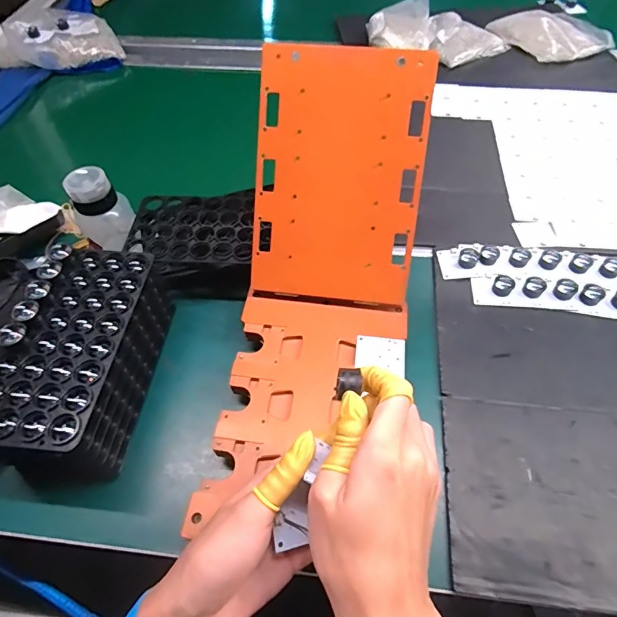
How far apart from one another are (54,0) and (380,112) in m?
1.061

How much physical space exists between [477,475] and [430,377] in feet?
0.317

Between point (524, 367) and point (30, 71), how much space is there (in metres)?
0.959

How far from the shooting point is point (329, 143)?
403 millimetres

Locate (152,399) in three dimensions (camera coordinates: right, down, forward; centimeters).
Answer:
(-15.7, 9.2, 42.6)

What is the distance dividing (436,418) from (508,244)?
26.1 centimetres

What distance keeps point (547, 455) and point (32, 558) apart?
638mm

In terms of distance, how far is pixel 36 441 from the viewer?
1.031ft

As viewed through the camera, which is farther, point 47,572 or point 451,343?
point 47,572

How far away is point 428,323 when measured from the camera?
1.506 ft

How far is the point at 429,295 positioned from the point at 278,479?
300mm

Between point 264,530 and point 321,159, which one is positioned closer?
point 264,530

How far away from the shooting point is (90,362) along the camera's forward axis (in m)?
0.352

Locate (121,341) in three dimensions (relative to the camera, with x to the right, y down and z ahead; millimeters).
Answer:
(-162, 29, 365)

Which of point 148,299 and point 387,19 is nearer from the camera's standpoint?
point 148,299

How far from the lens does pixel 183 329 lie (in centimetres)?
47.1

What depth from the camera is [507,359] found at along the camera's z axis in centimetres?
43.8

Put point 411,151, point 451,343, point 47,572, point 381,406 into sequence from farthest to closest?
point 47,572, point 451,343, point 411,151, point 381,406

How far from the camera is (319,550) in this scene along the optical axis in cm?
23.1

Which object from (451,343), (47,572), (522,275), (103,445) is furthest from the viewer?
(47,572)

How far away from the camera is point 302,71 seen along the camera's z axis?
39.1 cm

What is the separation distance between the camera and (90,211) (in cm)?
45.4

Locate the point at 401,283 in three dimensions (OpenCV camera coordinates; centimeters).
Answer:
(9.3, -2.5, 42.2)
